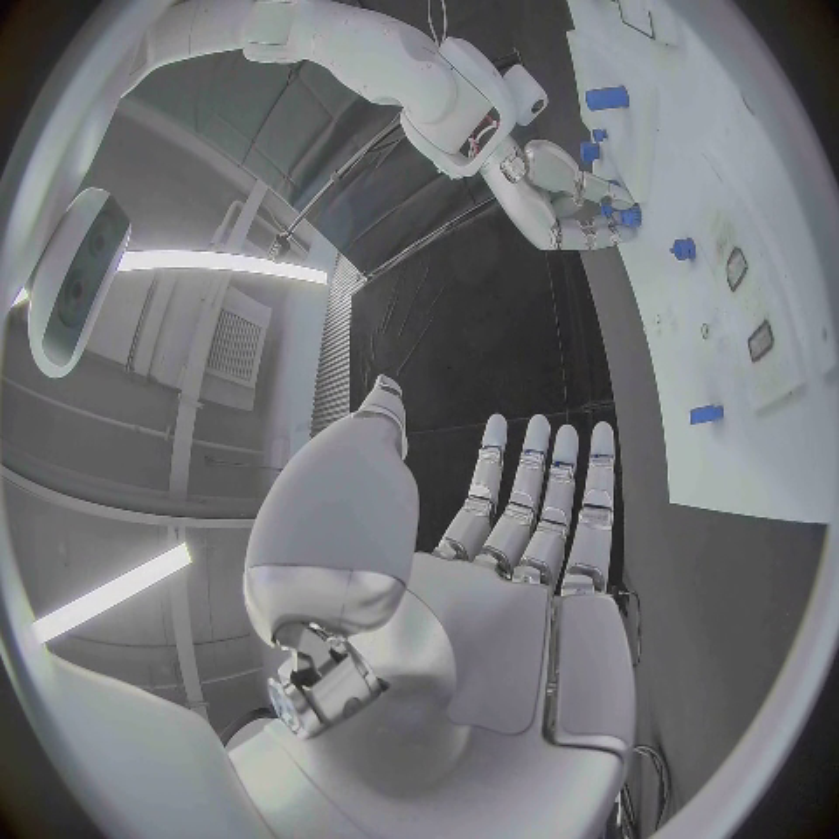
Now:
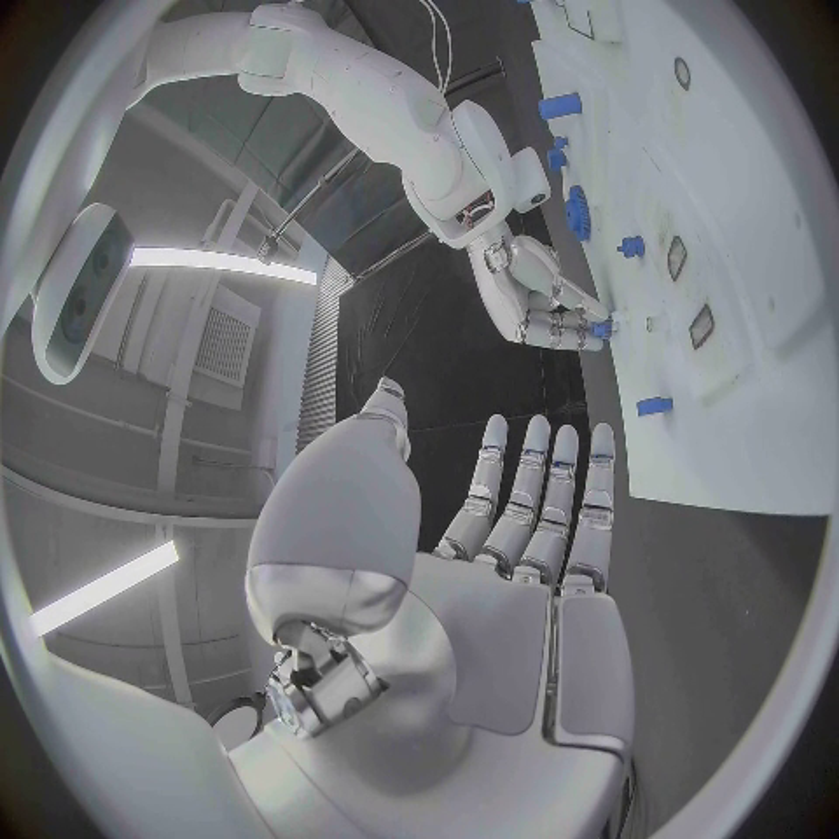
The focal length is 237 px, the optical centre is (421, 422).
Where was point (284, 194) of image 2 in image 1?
[293, 193]
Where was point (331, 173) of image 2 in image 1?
[343, 168]
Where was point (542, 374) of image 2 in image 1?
[563, 374]
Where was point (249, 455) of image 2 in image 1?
[261, 455]
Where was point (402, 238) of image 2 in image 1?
[415, 234]
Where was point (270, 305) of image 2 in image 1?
[280, 305]
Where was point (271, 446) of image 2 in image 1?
[283, 447]
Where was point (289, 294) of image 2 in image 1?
[299, 294]
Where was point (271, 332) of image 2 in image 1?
[282, 333]
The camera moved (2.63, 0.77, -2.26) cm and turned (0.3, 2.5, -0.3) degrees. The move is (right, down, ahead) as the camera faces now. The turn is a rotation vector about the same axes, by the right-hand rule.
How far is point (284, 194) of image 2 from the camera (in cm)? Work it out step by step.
Same point in image 1: (293, 193)
Lens distortion: too large to triangulate
Depth by eye ≈ 91.0 cm
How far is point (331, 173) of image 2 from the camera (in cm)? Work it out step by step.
Same point in image 1: (343, 168)
Lens distortion: too large to triangulate
Depth by eye ≈ 56.9 cm
